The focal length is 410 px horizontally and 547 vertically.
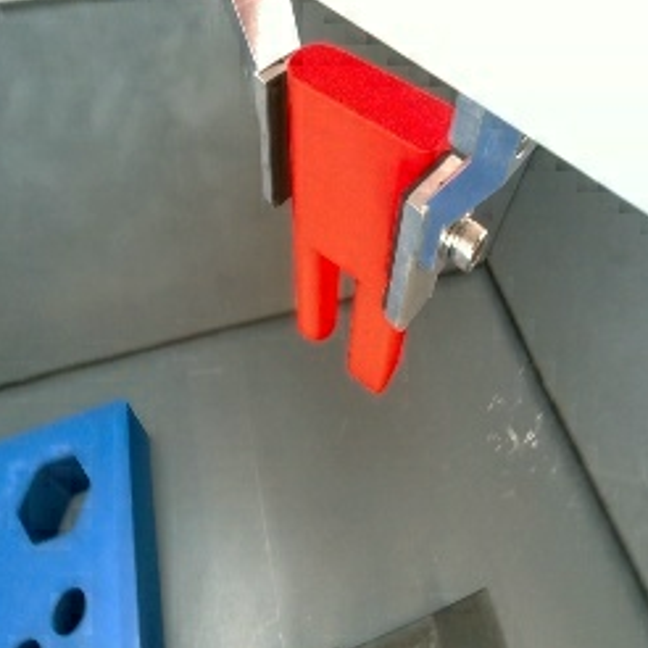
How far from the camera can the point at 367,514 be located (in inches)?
12.25

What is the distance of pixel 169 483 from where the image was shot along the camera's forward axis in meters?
0.315

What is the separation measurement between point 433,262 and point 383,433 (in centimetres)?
24.2

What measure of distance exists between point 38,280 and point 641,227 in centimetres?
48.3

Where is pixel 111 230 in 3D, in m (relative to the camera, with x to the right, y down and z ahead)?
(-0.173, -0.058, 0.332)

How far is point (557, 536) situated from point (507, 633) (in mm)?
69

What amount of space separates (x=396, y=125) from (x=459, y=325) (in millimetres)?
296

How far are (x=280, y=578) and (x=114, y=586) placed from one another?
107mm

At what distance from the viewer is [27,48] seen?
0.297m

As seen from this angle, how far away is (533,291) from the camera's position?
1.232 ft

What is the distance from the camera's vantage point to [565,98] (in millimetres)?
65

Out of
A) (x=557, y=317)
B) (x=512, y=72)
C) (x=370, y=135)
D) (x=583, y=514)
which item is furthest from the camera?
(x=557, y=317)

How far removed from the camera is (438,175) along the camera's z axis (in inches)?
4.10

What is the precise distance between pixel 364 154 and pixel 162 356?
29.2 centimetres

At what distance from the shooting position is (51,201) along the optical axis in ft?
1.044

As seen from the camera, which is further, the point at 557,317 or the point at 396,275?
the point at 557,317

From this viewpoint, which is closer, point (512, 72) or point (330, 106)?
point (512, 72)

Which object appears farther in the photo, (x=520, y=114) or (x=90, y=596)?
(x=90, y=596)

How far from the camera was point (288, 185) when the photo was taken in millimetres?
152

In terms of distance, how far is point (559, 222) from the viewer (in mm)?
370

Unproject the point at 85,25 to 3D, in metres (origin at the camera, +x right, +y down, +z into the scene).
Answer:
(-0.179, -0.169, 0.302)

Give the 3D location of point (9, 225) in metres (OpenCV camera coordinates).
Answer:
(-0.246, -0.058, 0.315)

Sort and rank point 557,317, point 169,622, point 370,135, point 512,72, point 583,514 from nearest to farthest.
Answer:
point 512,72 < point 370,135 < point 169,622 < point 583,514 < point 557,317
